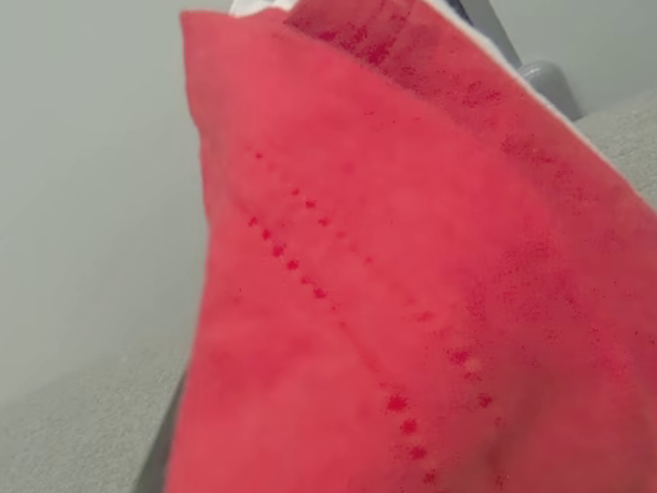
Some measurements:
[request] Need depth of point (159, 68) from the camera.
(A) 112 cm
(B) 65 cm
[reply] (B) 65 cm
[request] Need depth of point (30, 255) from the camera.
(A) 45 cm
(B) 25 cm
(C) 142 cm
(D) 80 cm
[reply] (D) 80 cm
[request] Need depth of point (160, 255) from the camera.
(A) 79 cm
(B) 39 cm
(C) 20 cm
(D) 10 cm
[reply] (A) 79 cm
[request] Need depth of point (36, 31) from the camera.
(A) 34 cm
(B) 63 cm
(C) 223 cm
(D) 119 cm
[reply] (B) 63 cm
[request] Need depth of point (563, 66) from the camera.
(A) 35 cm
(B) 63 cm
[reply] (B) 63 cm
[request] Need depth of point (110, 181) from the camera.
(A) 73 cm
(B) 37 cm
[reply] (A) 73 cm
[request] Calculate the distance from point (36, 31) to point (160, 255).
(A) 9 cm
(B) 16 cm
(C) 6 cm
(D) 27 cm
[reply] (D) 27 cm
